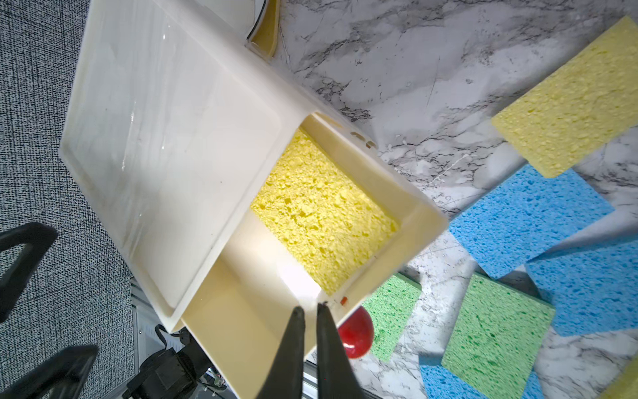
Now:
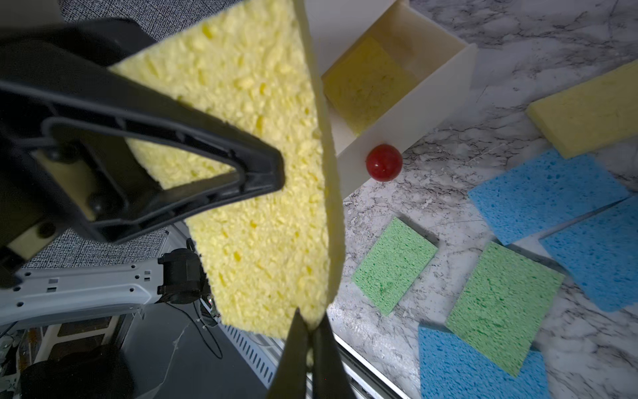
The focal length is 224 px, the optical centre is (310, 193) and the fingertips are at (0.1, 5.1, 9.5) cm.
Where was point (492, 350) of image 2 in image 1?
[490, 388]
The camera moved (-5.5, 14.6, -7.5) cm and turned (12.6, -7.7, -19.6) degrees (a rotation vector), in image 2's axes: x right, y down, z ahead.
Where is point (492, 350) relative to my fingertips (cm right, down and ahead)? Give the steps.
Same point in image 1: (490, 388)
Lens distortion: small
Without the rotation = (490, 388) rotated by (-12.6, 7.7, 19.6) degrees = (492, 626)
Parallax in y = 626 - 350 = 276 px
Pixels from centre = 626 - 193 = 433 px
Depth = (focal length * move down - pixels from centre * move ahead) / parallax = (224 * 14.6 - 433 * (-7.5)) / 276 = (3270.4 - (-3247.5)) / 276 = 6517.9 / 276 = 23.6 cm
Right of the camera ≈ 19.3 cm
Down from the camera ≈ 15.5 cm
From the fingertips = (right, down, depth) - fingertips = (19.3, 15.5, 23.6) - (0.1, 5.1, 9.5) = (19.2, 10.4, 14.1) cm
Is that point where the fingertips would close? no
